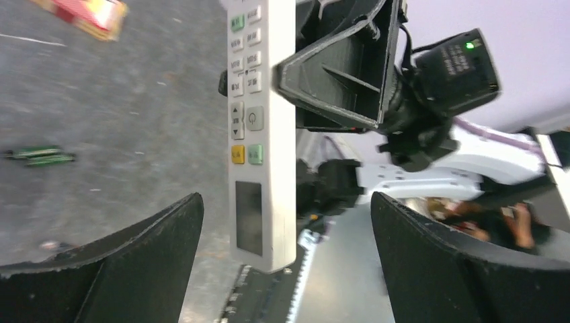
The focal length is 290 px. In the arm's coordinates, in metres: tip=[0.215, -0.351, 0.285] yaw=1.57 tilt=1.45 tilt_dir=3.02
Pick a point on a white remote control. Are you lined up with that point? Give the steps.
White remote control: at (262, 181)
Going straight down, the gripper lands at: (285, 198)
Offset right in the image ≈ -0.017 m
Offset up in the image ≈ 0.005 m
Image right, in the arm's axes = (cos(yaw), sin(yaw)) = (cos(1.57), sin(1.57)) = (0.001, 1.000)
Image up, in the arm's axes = (-sin(yaw), cos(yaw)) = (-1.000, 0.001)
Move = offset right × image right + offset up × image up = -0.017 × (0.001, 1.000) + 0.005 × (-1.000, 0.001) = (-0.005, -0.017) m
Target = tip + move = (0.215, -0.351) + (-0.005, -0.017) = (0.210, -0.368) m
Length of the move = √((-0.005)² + (-0.017)²) = 0.018 m
Lined up (within 0.02 m)? 0.018 < 0.02, so yes
